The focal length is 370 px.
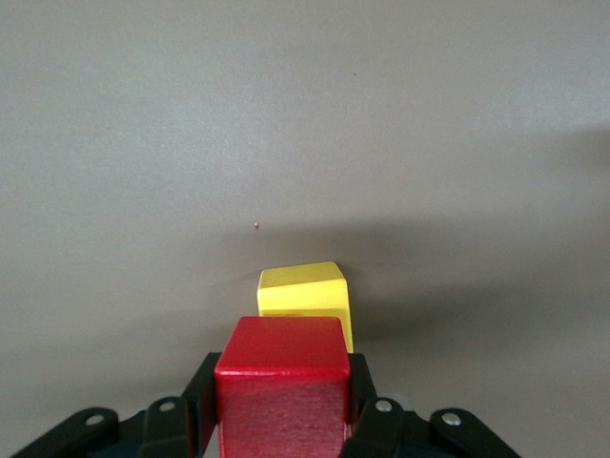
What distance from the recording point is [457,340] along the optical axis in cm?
25.4

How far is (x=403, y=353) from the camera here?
9.94 inches

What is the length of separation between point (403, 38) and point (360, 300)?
0.165 metres

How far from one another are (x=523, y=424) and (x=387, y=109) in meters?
0.245

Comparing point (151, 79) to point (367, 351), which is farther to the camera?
point (367, 351)

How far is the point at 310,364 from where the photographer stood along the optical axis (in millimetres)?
136

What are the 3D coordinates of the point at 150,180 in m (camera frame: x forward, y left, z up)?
(0.224, 0.096, 0.032)

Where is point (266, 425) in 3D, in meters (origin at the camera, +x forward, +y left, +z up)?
(0.136, 0.015, -0.071)

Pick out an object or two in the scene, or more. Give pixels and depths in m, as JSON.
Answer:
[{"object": "red block", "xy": [283, 381], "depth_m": 0.133}, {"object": "yellow cube", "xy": [304, 290], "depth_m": 0.185}]

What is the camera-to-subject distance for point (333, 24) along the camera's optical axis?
217mm

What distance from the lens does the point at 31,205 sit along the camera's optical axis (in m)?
0.222

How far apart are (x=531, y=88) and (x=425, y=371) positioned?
198mm

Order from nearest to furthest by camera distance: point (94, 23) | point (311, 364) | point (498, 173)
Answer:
point (311, 364), point (94, 23), point (498, 173)

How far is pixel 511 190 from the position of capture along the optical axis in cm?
24.0

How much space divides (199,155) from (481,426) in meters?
0.195

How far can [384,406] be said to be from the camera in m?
0.114

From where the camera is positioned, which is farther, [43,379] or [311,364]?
[43,379]

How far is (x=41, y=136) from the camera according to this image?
0.711 ft
